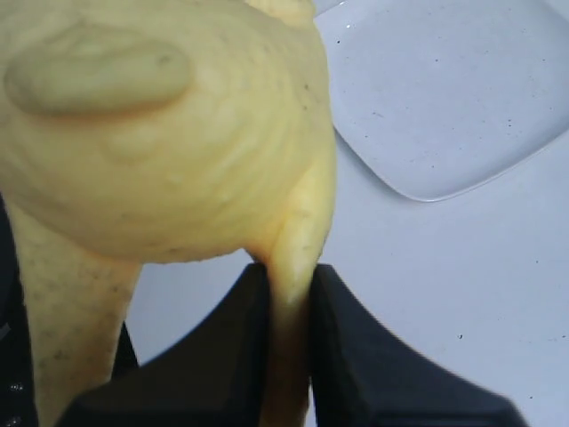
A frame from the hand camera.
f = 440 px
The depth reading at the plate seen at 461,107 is 41.5 cm.
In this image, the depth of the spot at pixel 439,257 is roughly 36.9 cm.
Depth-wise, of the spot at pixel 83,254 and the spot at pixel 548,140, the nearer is the spot at pixel 83,254.
